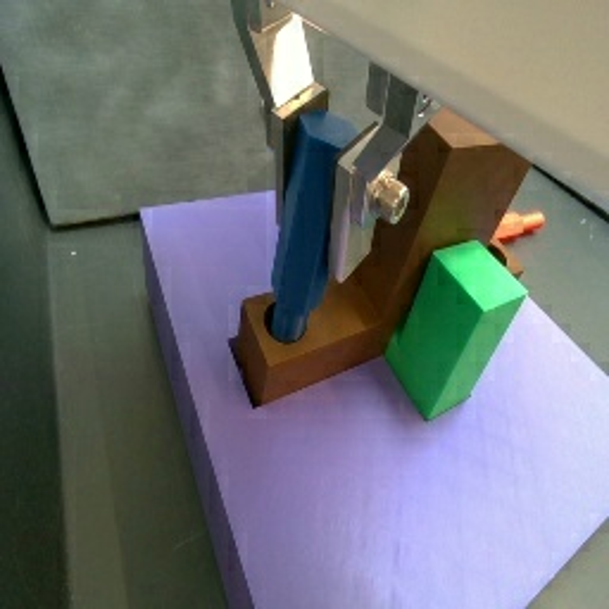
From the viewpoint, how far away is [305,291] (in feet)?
0.49

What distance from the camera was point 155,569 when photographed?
170 mm

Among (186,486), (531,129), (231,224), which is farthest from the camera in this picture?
(231,224)

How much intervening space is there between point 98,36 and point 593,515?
400 mm

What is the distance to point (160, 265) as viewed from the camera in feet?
0.69

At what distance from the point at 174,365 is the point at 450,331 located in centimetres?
13.8

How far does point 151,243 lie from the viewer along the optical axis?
0.717 feet

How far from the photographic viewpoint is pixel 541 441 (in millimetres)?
183

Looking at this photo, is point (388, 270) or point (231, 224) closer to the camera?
point (388, 270)

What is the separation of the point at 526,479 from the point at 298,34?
0.563 feet

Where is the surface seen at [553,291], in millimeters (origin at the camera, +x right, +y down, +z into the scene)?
(259, -12, 373)

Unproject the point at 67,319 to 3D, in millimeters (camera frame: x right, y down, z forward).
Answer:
(-152, 6, 244)

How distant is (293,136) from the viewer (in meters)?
0.13

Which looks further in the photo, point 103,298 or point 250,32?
point 103,298

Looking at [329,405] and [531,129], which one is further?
[329,405]

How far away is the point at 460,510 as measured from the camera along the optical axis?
0.504 ft

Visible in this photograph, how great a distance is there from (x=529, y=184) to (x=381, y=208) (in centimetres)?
52.8

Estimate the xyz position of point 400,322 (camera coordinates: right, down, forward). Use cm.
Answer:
(5.2, 0.6, 18.8)

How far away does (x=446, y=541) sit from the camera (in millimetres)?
145

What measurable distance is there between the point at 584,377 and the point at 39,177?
1.272 ft

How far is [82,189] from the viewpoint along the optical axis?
0.971 feet

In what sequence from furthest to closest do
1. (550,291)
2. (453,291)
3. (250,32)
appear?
(550,291) > (453,291) > (250,32)

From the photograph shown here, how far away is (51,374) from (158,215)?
9.4 centimetres
